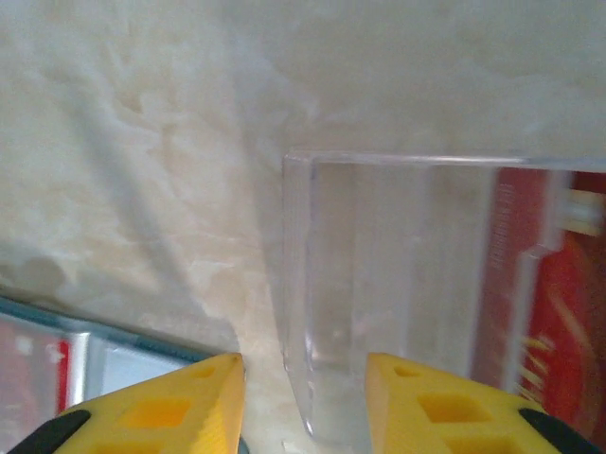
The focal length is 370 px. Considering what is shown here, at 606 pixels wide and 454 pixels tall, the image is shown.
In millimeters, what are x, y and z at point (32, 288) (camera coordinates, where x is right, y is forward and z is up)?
(-143, 195, -31)

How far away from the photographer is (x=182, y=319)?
18.5 cm

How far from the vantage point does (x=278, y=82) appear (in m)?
0.155

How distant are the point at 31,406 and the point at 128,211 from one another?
12.3cm

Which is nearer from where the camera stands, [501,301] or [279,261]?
[501,301]

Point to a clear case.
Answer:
(398, 274)

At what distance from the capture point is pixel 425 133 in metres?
0.151

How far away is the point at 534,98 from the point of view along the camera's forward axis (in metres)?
0.142

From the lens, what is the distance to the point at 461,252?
158 mm

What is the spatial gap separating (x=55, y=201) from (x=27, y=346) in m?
0.077

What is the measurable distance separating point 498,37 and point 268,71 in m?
0.090

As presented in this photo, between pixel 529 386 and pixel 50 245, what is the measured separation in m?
0.214

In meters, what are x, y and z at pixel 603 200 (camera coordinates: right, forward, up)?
(0.073, 0.089, 0.007)

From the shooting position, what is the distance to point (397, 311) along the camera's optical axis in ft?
0.550

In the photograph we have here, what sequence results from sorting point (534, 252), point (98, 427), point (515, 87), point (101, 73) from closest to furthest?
point (98, 427) < point (534, 252) < point (515, 87) < point (101, 73)

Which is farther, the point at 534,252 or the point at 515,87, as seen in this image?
the point at 515,87

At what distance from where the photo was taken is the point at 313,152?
6.24 inches

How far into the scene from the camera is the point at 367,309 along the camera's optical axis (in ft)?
0.556
